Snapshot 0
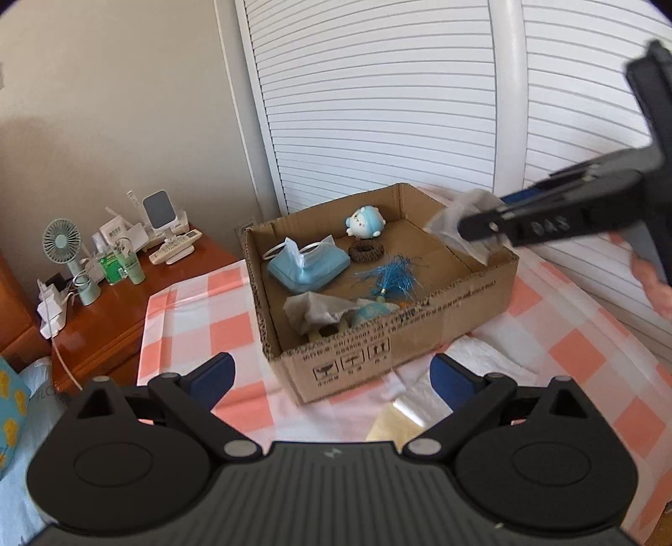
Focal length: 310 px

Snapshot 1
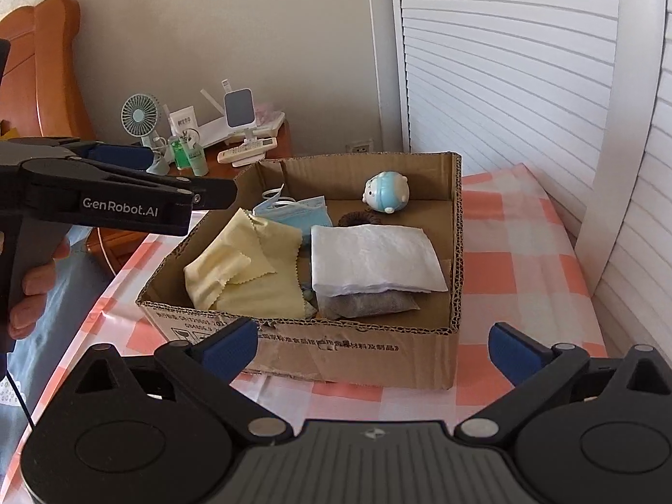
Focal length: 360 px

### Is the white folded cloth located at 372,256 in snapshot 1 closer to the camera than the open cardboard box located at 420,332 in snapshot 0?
No

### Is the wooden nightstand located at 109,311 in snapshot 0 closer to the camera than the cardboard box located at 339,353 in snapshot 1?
No

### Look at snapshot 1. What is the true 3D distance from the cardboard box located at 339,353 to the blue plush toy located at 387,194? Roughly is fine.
Approximately 0.20 metres

